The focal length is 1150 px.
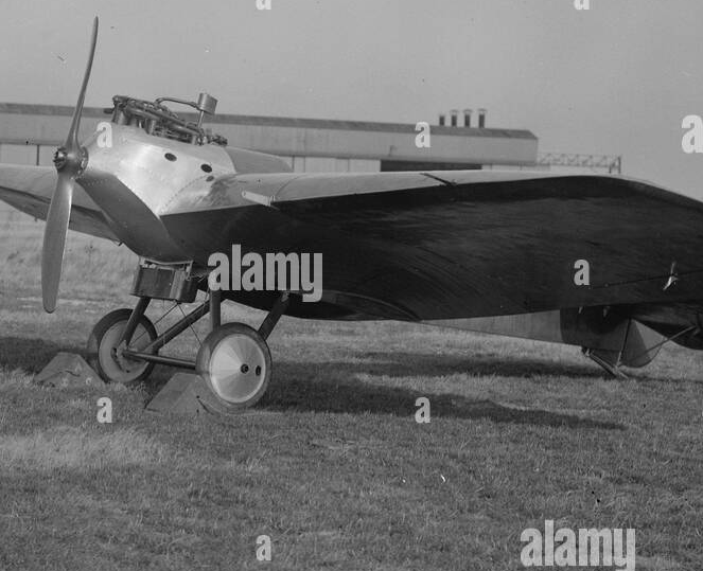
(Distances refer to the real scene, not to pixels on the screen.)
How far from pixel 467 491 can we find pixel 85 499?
9.48 ft

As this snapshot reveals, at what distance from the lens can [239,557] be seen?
648cm

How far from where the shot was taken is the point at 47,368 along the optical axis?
12.3 meters

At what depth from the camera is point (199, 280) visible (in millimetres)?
11993

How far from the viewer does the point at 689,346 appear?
46.0 feet

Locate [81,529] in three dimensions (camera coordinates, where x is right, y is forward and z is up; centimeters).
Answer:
(-164, 685, -148)

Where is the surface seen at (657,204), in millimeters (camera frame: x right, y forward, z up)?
(2234, 8654, 586)

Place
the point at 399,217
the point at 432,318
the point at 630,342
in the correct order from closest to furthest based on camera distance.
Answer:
the point at 399,217 → the point at 432,318 → the point at 630,342

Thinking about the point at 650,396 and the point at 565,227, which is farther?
the point at 650,396

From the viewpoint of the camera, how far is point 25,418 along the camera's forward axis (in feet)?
33.6

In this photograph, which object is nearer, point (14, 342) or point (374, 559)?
point (374, 559)

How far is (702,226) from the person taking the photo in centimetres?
903

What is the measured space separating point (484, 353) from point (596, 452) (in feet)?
25.8

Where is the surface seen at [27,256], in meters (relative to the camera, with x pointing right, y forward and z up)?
(-9.66, 33.76, 0.86)

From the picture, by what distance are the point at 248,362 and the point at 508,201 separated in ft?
11.4

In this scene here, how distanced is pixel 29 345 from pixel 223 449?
23.3ft

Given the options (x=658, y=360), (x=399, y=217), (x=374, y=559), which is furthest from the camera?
(x=658, y=360)

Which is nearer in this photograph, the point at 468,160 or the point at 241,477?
the point at 241,477

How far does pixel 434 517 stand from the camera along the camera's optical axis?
786cm

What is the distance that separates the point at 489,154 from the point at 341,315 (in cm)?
5502

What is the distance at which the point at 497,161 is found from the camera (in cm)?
6690

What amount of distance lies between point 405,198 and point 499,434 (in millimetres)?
2726

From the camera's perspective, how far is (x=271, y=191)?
1075 cm
